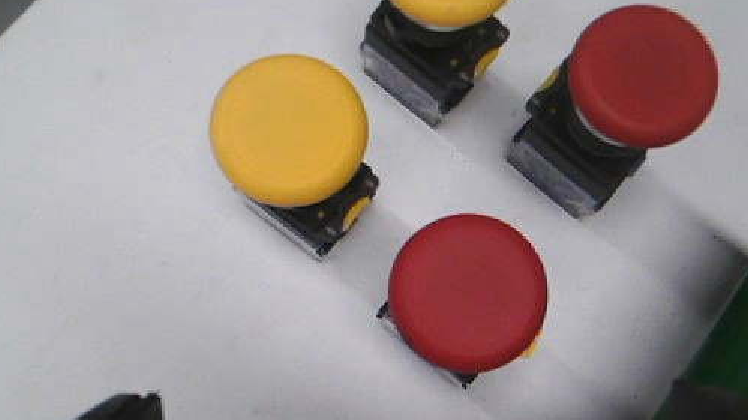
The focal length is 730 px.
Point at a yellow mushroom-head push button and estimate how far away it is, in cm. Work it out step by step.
Pixel: (435, 36)
Endpoints: (369, 21), (506, 38)
Size in pixels = sqrt((506 - 369)^2 + (38 - 21)^2) = 138 px
Real size: about 4.2 cm
Depth = focal length * real size / size in pixels = 730 * 4.2 / 138 = 22.2 cm
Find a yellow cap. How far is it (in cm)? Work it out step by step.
Pixel: (288, 119)
Endpoints: (255, 61), (323, 198)
Size in pixels = sqrt((323 - 255)^2 + (198 - 61)^2) = 153 px
Real size: about 3.8 cm
Depth = focal length * real size / size in pixels = 730 * 3.8 / 153 = 18.1 cm
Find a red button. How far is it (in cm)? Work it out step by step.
Pixel: (468, 279)
Endpoints: (388, 294), (546, 294)
Size in pixels = 546 - 388 = 158 px
Real size: about 3.8 cm
Depth = focal length * real size / size in pixels = 730 * 3.8 / 158 = 17.6 cm
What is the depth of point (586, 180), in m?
0.226
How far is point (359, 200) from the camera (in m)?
0.215
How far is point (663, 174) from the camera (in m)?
0.261
